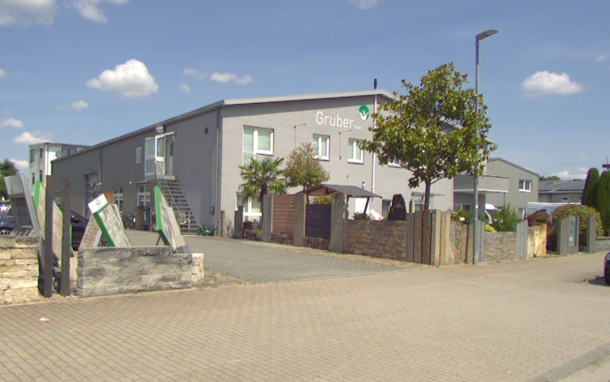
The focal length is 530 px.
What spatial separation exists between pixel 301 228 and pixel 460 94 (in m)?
6.94

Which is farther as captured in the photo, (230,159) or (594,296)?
(230,159)

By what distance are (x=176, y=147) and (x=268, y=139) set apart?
558cm

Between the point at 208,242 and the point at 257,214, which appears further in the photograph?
the point at 257,214

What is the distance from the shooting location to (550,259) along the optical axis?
18955 millimetres

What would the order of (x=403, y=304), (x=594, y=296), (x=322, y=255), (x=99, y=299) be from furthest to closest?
(x=322, y=255) → (x=594, y=296) → (x=403, y=304) → (x=99, y=299)

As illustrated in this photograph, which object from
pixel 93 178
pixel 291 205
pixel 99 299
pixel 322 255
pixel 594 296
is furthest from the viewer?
pixel 93 178

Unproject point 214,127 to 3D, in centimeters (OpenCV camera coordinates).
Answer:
(-434, -293, 2540)

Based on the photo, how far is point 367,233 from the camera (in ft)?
57.2

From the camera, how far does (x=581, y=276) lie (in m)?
14.7

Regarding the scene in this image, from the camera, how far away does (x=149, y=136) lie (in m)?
29.2

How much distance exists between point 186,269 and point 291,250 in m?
9.10

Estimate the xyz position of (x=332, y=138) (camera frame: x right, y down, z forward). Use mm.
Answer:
(1338, -2667, 28937)

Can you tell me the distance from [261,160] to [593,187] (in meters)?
18.2

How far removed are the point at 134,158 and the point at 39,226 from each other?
2747 cm

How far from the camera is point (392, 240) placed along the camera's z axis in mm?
16623

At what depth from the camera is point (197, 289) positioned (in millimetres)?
8584

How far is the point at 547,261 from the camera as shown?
18.3m

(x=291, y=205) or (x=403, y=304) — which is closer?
(x=403, y=304)

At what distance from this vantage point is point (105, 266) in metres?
7.62

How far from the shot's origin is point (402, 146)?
17271mm

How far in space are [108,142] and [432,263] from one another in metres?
29.1

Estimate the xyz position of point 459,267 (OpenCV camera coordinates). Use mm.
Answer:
(3951, 1933, 14753)
